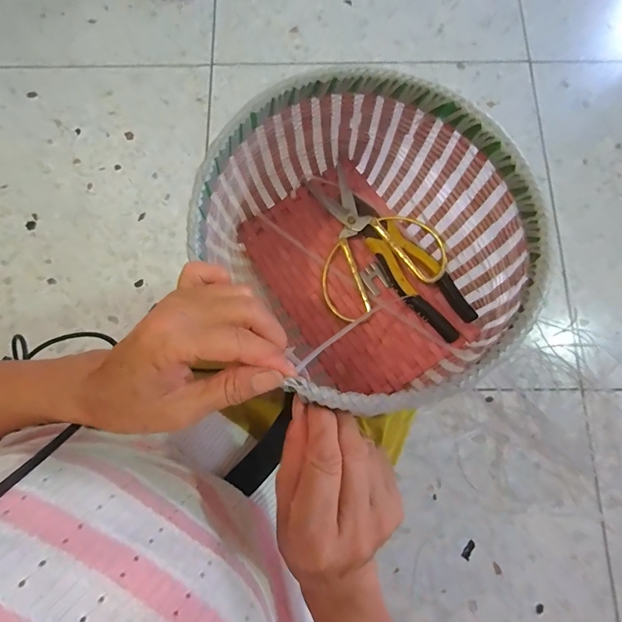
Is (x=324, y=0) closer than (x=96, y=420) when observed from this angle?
No

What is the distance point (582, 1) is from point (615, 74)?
0.23 meters

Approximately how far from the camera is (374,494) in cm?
20.5

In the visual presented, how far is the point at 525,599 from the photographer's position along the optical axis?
2.368 feet

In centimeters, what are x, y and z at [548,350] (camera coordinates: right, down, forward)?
(54.8, 9.1, 81.9)

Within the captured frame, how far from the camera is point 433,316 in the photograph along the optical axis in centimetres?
37.3

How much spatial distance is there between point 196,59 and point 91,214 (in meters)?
0.53

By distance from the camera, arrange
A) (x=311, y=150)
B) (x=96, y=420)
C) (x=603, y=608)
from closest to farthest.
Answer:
(x=96, y=420) → (x=311, y=150) → (x=603, y=608)

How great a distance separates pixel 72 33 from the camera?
101.6cm

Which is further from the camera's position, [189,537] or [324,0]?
[324,0]

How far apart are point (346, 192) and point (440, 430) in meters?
0.60

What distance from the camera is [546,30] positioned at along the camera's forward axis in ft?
3.27

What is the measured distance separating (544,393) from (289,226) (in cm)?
72.8

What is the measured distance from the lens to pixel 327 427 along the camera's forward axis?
0.685 feet

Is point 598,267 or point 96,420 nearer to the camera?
point 96,420

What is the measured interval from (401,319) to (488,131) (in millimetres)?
202

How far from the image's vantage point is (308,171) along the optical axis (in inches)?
16.21

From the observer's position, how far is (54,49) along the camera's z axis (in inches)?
39.83

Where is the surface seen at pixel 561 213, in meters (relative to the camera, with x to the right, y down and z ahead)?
(0.640, -0.249, 0.907)

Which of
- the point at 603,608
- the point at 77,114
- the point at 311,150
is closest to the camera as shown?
the point at 311,150

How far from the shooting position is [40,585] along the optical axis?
0.16m

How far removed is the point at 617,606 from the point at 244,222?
3.381 feet

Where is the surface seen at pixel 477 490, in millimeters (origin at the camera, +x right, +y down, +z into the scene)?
(358, 386, 762)
